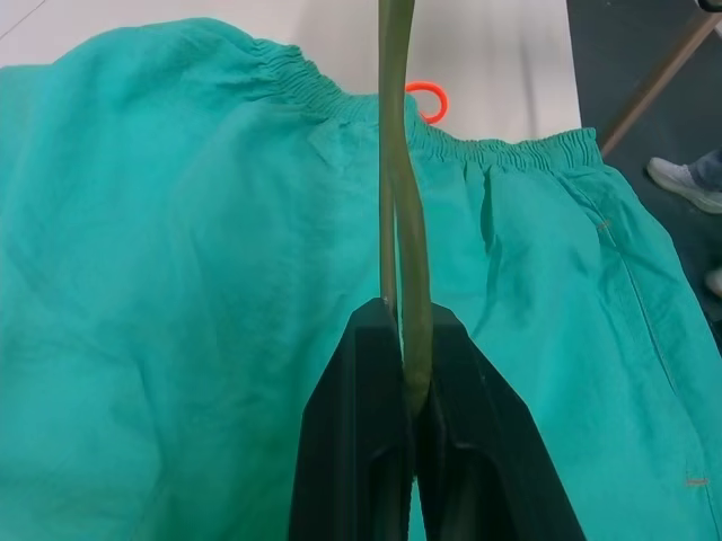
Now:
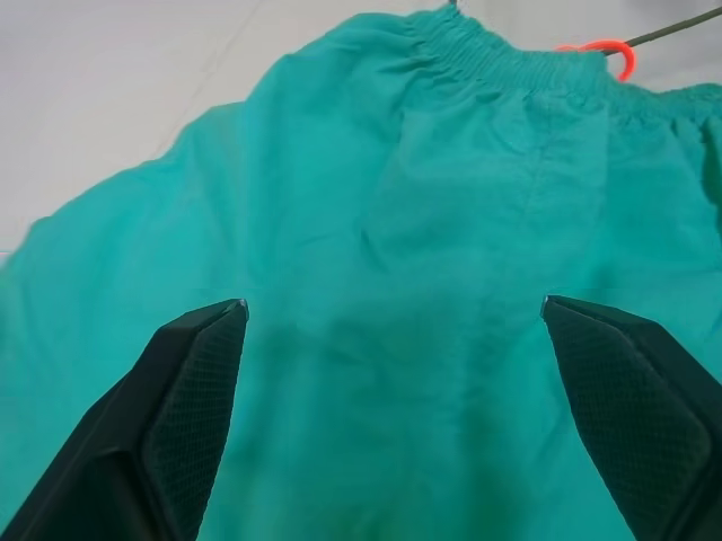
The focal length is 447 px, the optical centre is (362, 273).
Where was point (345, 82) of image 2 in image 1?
[176, 78]
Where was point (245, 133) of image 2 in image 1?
[48, 111]
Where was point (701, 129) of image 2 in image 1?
[484, 174]
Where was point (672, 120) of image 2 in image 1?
[465, 162]
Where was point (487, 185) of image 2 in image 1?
[296, 199]
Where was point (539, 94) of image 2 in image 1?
[354, 124]
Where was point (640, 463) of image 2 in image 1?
on the gripper
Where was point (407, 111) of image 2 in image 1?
[235, 117]
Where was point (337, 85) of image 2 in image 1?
[166, 79]
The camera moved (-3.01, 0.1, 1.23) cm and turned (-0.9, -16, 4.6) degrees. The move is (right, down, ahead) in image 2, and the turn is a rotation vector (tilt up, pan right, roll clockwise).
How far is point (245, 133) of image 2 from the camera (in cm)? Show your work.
Match in image 1: (48, 111)
Lens distortion: too large to triangulate
Depth ~ 21.5 cm
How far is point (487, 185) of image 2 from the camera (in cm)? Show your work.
Match in image 1: (296, 199)
Lens distortion: small
With the camera's turn undone = (296, 199) rotated by (0.9, 16, -4.6) degrees = (415, 193)
Disparity in x = 415 - 487 = -72 px
Pixels from centre = 415 - 362 = 53 px
Depth = (focal length * move right - pixels from centre * move ahead) / disparity = (447 * (-3.01) - 53 * 1.23) / (-72) = (-1345.47 - 65.19) / (-72) = -1410.66 / (-72) = 19.6 cm
